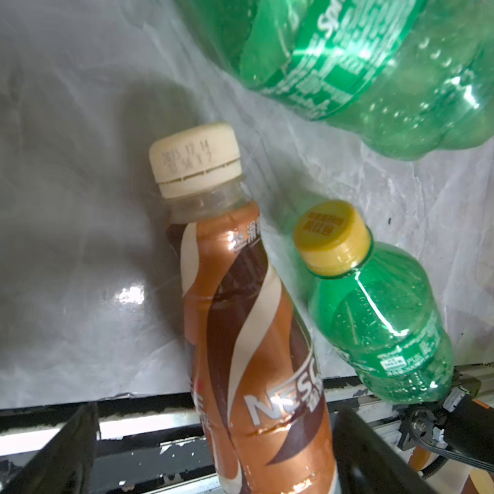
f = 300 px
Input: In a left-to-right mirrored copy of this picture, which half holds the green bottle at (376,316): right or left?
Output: Left.
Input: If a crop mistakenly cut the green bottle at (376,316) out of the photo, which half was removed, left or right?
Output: Right.
